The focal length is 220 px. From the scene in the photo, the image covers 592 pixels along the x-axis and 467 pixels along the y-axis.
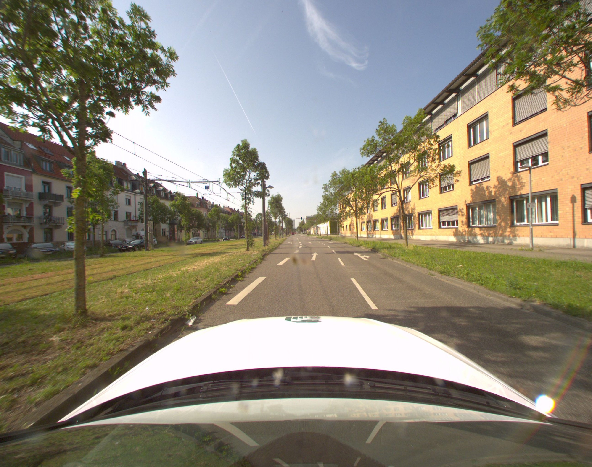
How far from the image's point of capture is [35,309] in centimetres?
453

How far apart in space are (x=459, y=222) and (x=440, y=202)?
344cm

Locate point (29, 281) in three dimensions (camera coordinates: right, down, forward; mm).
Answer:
(-10037, 1797, 8208)

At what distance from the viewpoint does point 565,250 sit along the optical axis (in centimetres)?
1134

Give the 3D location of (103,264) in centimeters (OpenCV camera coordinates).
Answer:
(-1135, 182, 1280)

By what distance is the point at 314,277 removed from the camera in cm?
762

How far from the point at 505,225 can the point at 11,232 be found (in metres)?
52.0

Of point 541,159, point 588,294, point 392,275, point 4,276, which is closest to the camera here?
point 588,294

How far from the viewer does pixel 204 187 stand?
18711mm

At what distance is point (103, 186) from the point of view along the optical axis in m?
17.0

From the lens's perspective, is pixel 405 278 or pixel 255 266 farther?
pixel 255 266

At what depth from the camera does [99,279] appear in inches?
315

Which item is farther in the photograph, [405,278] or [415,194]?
[415,194]

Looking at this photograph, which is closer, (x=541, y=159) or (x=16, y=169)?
(x=541, y=159)

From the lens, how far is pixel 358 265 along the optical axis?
1054 cm

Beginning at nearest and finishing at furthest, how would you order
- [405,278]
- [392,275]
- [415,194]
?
1. [405,278]
2. [392,275]
3. [415,194]

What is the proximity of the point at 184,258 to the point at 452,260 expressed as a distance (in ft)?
50.8

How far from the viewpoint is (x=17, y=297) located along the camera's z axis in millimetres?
5839

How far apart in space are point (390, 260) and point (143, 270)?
12266 mm

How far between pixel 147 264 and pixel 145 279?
20.5 ft

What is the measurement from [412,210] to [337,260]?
20021mm

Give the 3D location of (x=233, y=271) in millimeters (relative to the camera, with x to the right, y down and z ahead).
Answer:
(-2410, 1401, 8013)

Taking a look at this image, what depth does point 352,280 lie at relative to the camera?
284 inches
